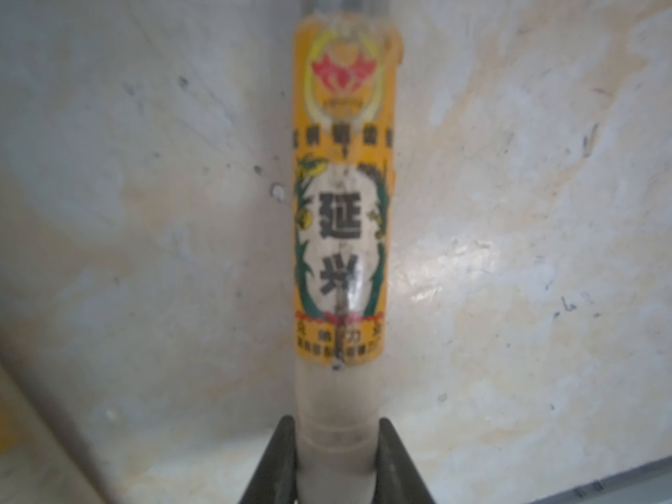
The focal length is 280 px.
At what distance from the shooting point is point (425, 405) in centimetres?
10.0

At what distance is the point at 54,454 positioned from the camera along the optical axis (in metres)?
0.079

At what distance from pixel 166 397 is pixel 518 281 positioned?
11.5 centimetres

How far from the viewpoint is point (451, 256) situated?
3.36 inches

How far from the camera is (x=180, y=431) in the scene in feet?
0.283

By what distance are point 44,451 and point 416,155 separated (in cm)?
13.2

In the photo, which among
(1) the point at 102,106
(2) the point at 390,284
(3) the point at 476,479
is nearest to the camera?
(1) the point at 102,106

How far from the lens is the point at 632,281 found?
3.90 inches

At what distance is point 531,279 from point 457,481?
0.085m

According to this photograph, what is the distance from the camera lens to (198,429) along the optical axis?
0.087 m

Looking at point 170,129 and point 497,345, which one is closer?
point 170,129

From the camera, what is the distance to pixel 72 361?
75 mm

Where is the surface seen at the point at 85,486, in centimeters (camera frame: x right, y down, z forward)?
(-8.1, 7.1, 8.5)

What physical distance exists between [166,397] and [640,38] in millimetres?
159

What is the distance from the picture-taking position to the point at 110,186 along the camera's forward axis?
66 millimetres

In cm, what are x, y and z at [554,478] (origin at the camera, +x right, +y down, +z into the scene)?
(9.8, 9.5, 12.4)

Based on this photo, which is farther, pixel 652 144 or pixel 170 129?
pixel 652 144
